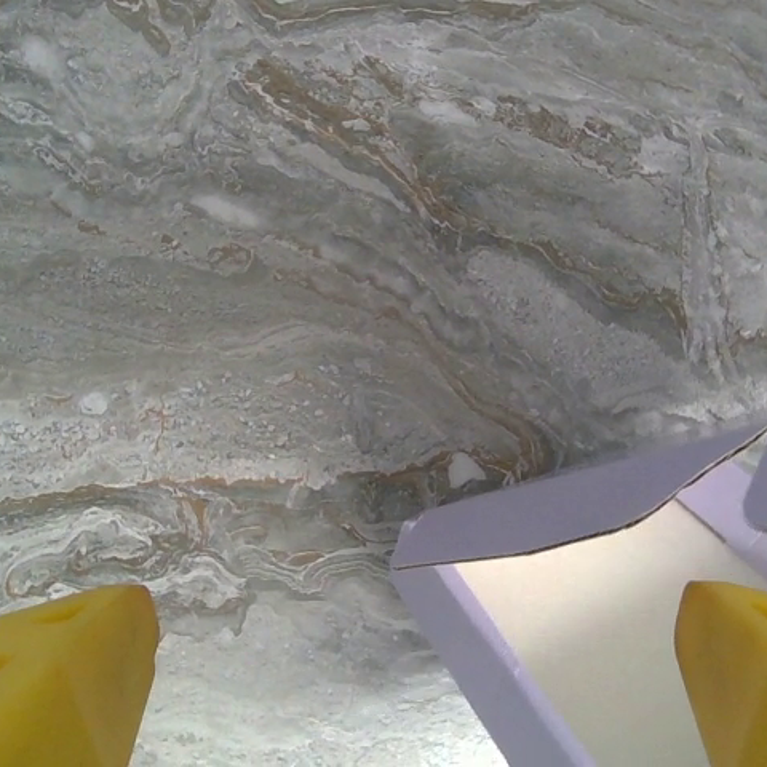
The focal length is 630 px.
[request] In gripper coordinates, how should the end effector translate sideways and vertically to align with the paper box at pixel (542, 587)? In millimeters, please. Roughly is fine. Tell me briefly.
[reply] You'd move 59 millimeters to the right and 135 millimeters down.
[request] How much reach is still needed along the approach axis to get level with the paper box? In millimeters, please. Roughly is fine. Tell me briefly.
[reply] The paper box is 150 millimeters ahead.
